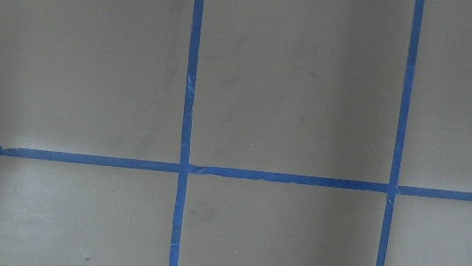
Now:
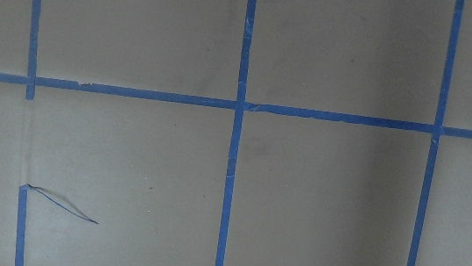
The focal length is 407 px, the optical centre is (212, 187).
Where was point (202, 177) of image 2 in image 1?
[144, 246]
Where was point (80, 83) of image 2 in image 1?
[3, 148]
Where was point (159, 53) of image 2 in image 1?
[93, 113]
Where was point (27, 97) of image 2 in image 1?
out of view
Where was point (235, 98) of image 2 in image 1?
[178, 161]
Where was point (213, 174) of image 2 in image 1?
[156, 242]
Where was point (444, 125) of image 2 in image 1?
[399, 184]
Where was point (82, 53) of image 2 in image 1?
[5, 114]
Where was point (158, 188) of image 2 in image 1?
[95, 259]
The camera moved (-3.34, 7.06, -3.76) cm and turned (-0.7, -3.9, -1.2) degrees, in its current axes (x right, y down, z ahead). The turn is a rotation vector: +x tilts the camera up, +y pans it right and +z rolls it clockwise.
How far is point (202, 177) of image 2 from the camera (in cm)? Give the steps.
Same point in image 1: (144, 246)
Lens distortion: small
Corrected for the turn = (144, 246) rotated by (0.7, 3.9, 1.2) degrees = (171, 239)
Parallax in y = 239 - 177 = 62 px
Pixels from centre = 239 - 187 = 52 px
Depth = (focal length * move down - pixels from centre * move ahead) / parallax = (407 * 7.06 - 52 * (-3.76)) / 62 = (2873.42 - (-195.52)) / 62 = 3068.94 / 62 = 49.5 cm
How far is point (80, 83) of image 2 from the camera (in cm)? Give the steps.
Same point in image 1: (3, 148)
Lens distortion: small
Corrected for the turn = (3, 148) rotated by (0.7, 3.9, 1.2) degrees = (38, 140)
Parallax in y = 140 - 83 = 57 px
Pixels from centre = 140 - 187 = -47 px
Depth = (focal length * move down - pixels from centre * move ahead) / parallax = (407 * 7.06 - (-47) * (-3.76)) / 57 = (2873.42 - 176.72) / 57 = 2696.7 / 57 = 47.3 cm
